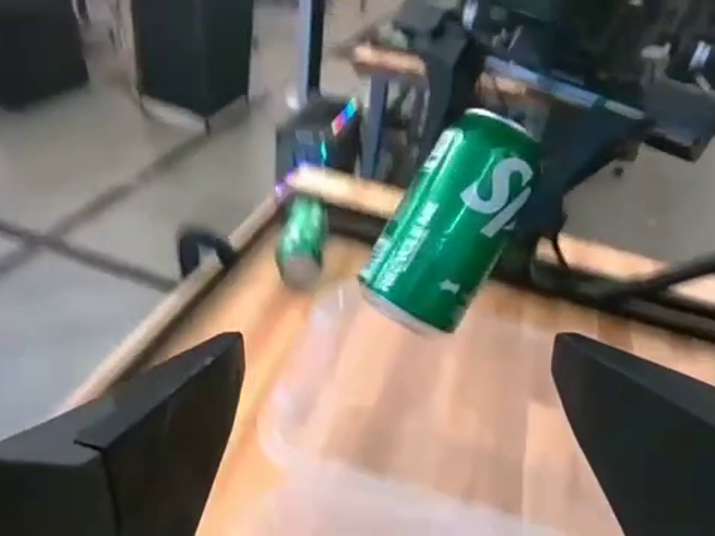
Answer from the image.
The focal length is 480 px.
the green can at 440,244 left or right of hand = Right.
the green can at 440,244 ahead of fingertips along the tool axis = 14 centimetres.
